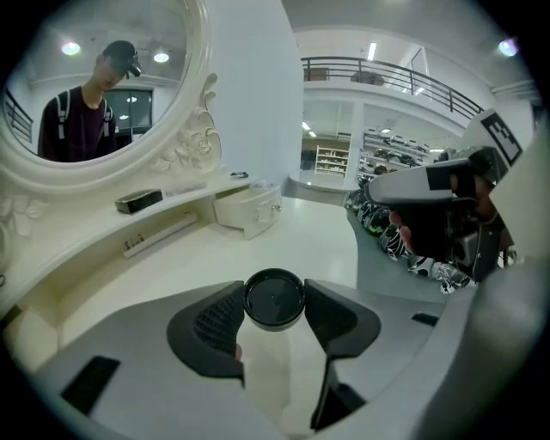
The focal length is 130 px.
At which pixel can you see a round black cap, and how far away, in centimetres?
<275, 299>, 8.7 cm
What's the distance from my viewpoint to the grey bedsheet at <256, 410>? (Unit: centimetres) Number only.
no grey bedsheet visible
Could you check if the spot at pixel <284, 213> is closer to the camera than 26 cm?
no
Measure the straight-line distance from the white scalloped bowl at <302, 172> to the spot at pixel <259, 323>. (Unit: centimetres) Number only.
not in frame
